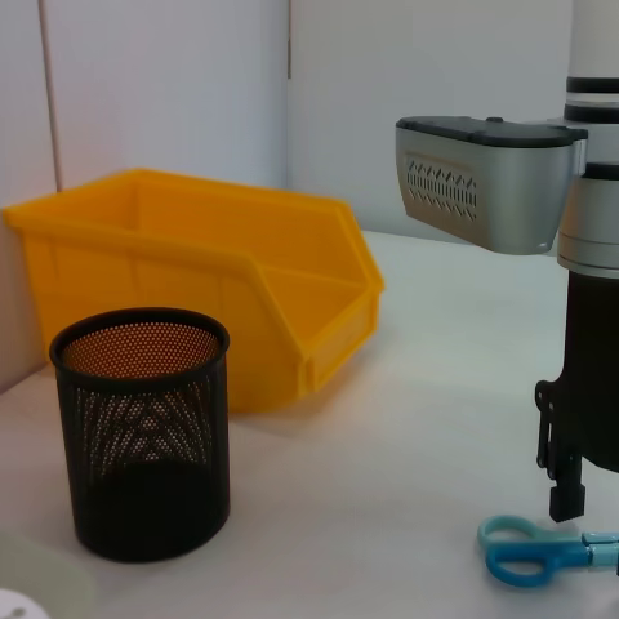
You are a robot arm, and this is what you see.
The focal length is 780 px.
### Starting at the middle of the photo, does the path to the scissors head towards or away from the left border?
away from

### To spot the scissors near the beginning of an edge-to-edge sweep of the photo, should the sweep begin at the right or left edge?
right

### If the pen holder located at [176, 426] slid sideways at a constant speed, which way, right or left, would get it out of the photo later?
right

